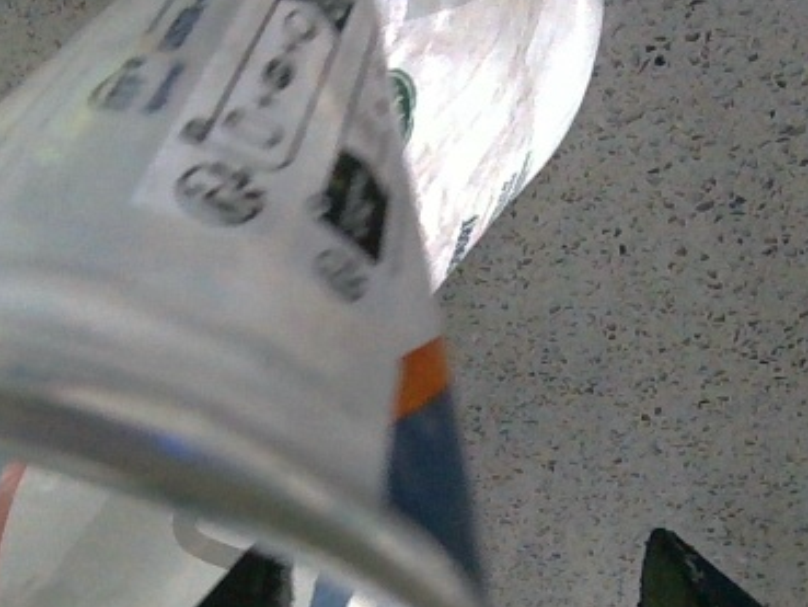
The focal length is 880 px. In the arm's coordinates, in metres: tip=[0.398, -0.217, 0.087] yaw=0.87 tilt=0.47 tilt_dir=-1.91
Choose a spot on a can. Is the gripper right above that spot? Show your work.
Can: pixel (165, 209)
Where the gripper would land: (696, 95)
Offset right in the image ≈ -0.025 m
Offset up in the image ≈ 0.045 m (measured parallel to the ground, though from here the point appears below the landing spot)
Image right, in the arm's axes = (cos(yaw), sin(yaw)) = (cos(0.87), sin(0.87)) = (0.645, 0.764)
Image up, in the arm's axes = (-sin(yaw), cos(yaw)) = (-0.764, 0.645)
Move = offset right * image right + offset up * image up = -0.025 * (0.645, 0.764) + 0.045 * (-0.764, 0.645) = (-0.051, 0.010) m
Goal = tip + move = (0.398, -0.217) + (-0.051, 0.010) = (0.347, -0.207) m
Length of the move = sqrt((-0.051)^2 + 0.010^2) = 0.052 m
Lined up (within 0.02 m)? 0.052 >= 0.02, so no
